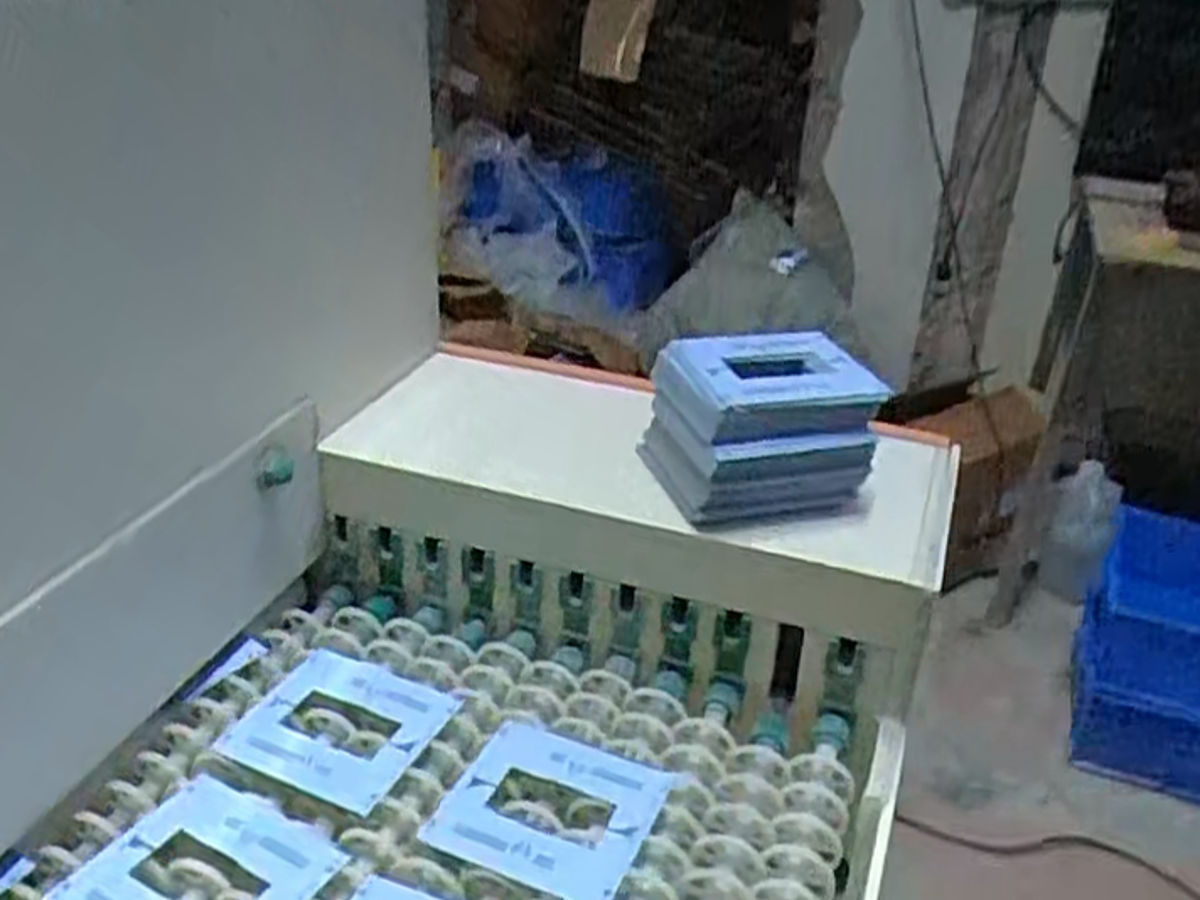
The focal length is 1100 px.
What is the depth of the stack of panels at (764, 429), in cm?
72.8
